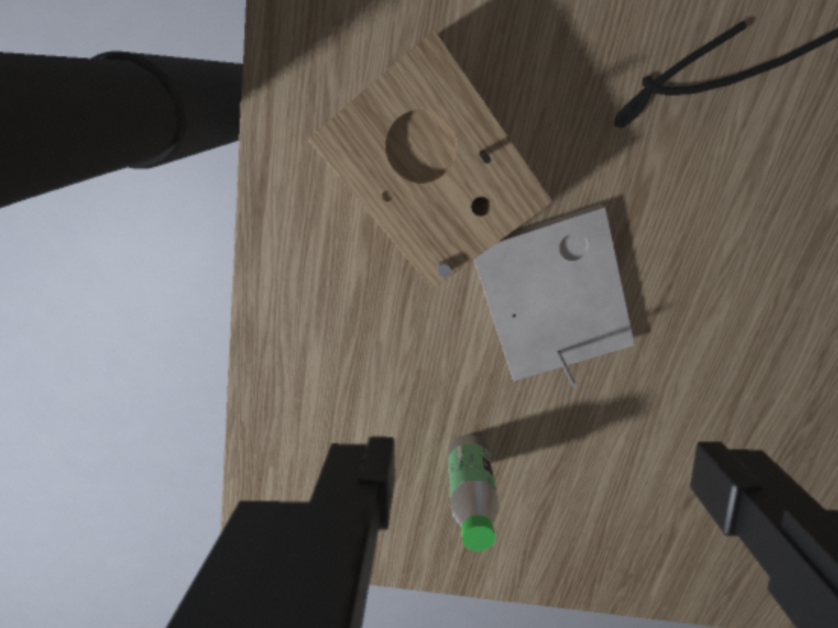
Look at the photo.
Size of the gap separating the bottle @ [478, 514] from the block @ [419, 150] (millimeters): 197 millimeters
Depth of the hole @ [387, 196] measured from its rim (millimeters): 4 millimeters
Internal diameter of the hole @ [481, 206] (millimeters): 16 millimeters
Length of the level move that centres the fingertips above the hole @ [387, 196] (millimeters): 57 millimeters
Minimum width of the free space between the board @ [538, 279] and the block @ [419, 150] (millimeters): 7 millimeters
